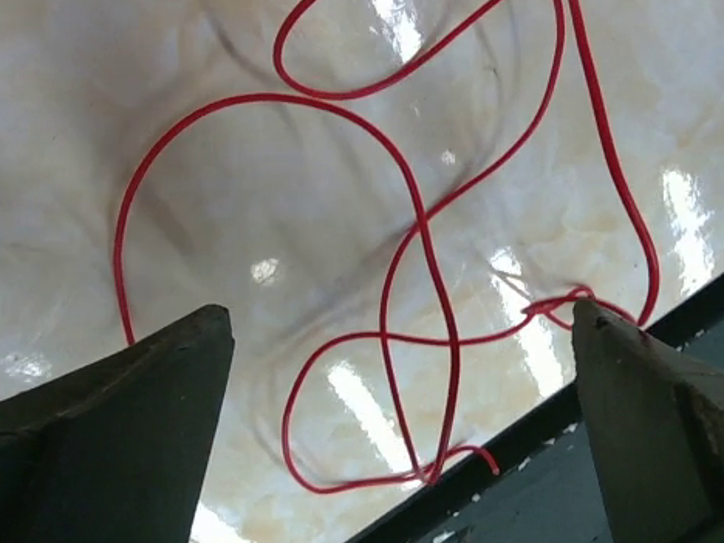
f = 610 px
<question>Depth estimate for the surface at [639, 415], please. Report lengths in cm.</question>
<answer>10.4</answer>
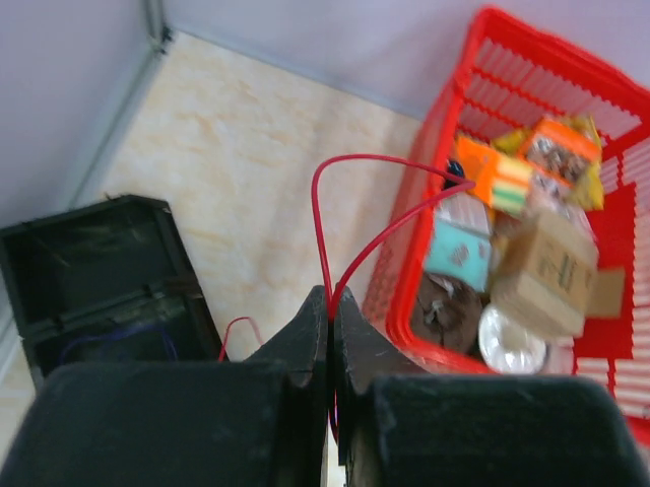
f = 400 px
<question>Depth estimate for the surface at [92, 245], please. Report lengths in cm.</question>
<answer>49.4</answer>
